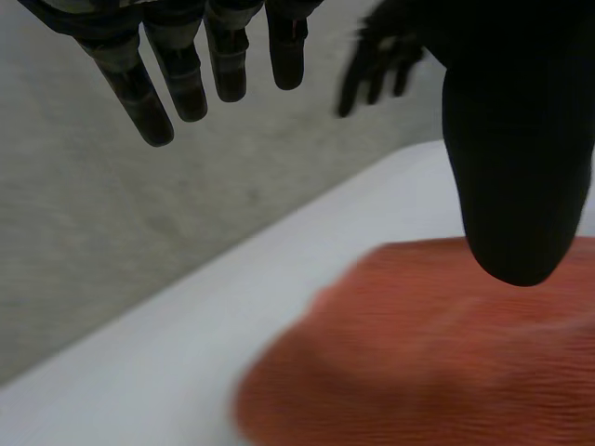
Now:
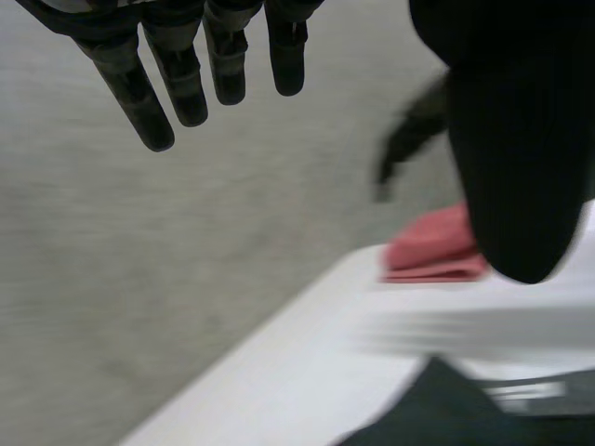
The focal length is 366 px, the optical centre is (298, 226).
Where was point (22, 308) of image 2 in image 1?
[77, 152]
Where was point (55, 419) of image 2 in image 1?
[108, 258]
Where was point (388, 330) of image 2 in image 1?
[436, 204]
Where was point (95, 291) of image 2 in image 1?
[143, 147]
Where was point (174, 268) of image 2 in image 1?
[219, 136]
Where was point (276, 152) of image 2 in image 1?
[333, 28]
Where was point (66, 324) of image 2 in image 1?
[116, 175]
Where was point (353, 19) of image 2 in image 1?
out of view
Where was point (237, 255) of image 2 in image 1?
[283, 134]
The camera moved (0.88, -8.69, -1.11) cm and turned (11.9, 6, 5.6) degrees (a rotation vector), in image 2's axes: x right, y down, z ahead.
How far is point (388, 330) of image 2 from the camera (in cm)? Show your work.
In image 1: (436, 204)
Lens distortion: small
With the camera's turn undone = (436, 204) rotated by (-11.9, -6, -5.6) degrees = (395, 269)
Parallax in y = 269 − 330 = -61 px
Pixels from centre = 269 − 226 = 43 px
Depth = (focal length × move down − pixels from centre × move ahead) / parallax = (366 × (-8.69) − 43 × (-1.11)) / (-61) = (-3180.54 − (-47.73)) / (-61) = -3132.81 / (-61) = 51.4 cm
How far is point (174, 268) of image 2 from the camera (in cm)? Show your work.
In image 1: (219, 136)
Lens distortion: small
With the camera's turn undone = (219, 136) rotated by (-11.9, -6, -5.6) degrees = (176, 222)
Parallax in y = 222 − 268 = -46 px
Pixels from centre = 222 − 226 = -4 px
Depth = (focal length × move down − pixels from centre × move ahead) / parallax = (366 × (-8.69) − (-4) × (-1.11)) / (-46) = (-3180.54 − 4.44) / (-46) = -3184.98 / (-46) = 69.2 cm
